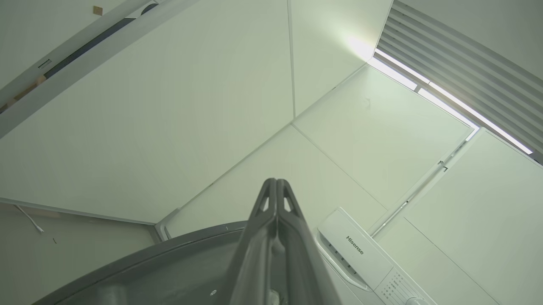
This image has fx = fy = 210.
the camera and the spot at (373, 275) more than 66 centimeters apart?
nope
